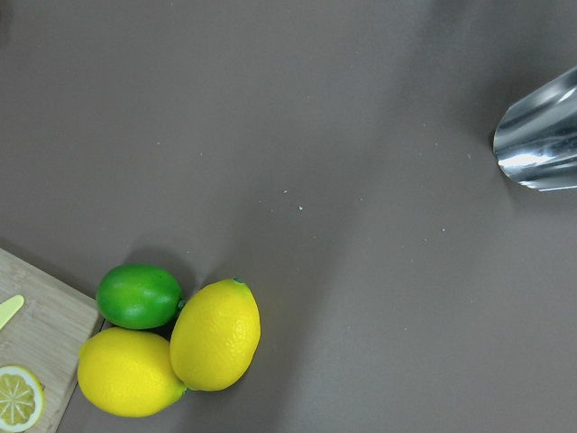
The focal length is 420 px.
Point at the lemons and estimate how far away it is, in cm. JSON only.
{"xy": [215, 335], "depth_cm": 31.1}
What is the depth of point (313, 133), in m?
0.356
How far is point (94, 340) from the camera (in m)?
0.331
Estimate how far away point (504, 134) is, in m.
0.328
